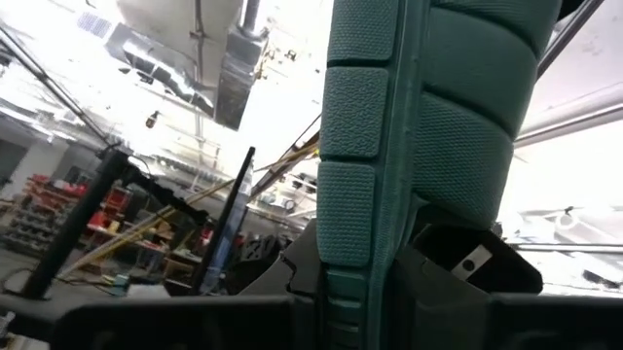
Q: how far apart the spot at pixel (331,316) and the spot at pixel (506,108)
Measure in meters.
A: 0.072 meters
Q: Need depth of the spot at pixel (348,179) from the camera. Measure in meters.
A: 0.078 meters
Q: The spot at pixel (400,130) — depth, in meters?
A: 0.077 meters
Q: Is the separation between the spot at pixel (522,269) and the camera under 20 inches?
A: yes
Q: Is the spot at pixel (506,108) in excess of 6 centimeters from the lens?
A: yes
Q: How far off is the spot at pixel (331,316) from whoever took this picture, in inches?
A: 3.1 inches
